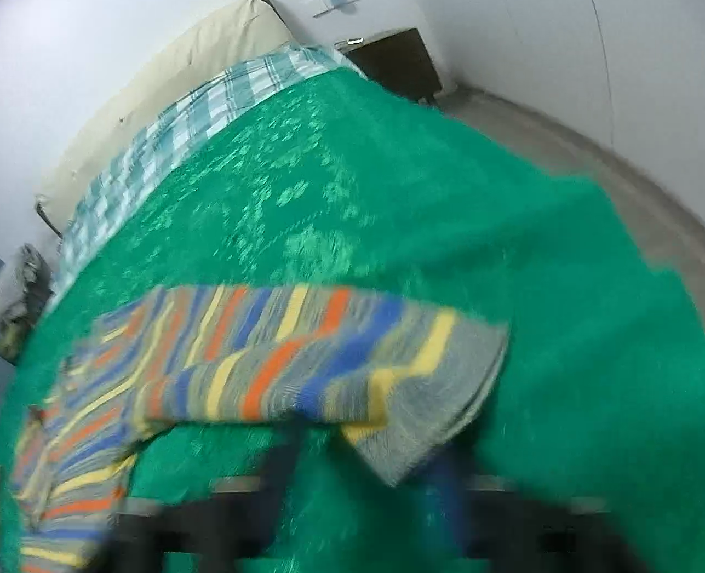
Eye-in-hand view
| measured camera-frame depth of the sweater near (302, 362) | 149 mm. |
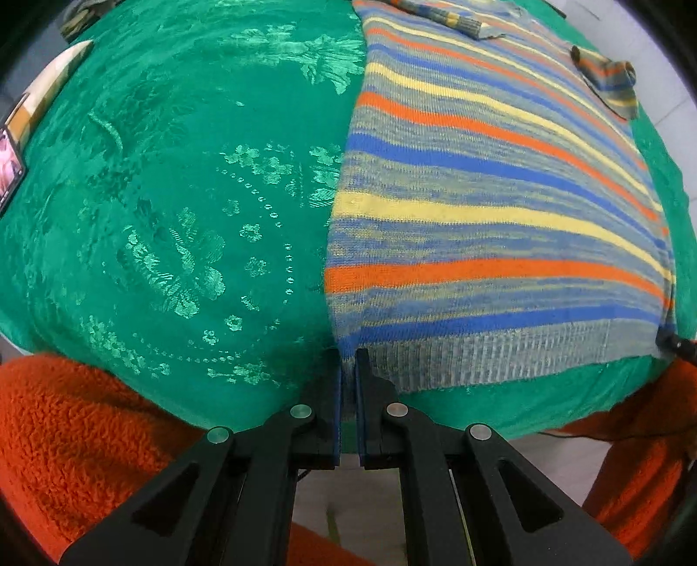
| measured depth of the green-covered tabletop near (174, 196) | 111 mm. |
